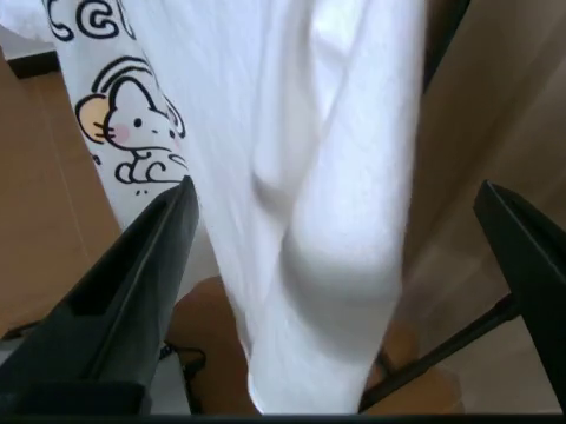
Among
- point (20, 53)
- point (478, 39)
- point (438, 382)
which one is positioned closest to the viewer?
point (478, 39)

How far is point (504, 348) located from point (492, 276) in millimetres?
201

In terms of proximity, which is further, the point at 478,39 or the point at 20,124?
the point at 20,124

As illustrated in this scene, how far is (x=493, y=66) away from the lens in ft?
1.907

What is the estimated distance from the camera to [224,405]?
1027 millimetres

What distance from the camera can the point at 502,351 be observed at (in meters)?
0.868

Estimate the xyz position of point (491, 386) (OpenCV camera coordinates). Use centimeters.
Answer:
(52.6, 44.3, 92.4)

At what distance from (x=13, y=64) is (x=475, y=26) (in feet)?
5.523

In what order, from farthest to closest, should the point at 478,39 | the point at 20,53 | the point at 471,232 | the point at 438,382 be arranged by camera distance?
the point at 20,53, the point at 438,382, the point at 471,232, the point at 478,39

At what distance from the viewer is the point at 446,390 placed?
107.5cm

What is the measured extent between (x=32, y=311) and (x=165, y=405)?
0.538 metres

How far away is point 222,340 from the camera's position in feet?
3.654

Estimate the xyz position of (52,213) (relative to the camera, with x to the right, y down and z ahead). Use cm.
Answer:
(-71.8, 0.5, 122.8)

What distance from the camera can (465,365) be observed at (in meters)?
1.026

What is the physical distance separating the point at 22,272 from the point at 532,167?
1.289 metres

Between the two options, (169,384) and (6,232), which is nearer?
(169,384)

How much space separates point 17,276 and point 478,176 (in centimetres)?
122.3

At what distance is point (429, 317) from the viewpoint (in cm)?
107.7

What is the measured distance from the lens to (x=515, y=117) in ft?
1.870

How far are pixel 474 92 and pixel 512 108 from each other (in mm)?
69

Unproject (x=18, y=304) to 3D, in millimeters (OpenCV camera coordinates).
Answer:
(-722, 253, 1080)

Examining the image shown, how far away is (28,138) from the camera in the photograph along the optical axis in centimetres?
137.6
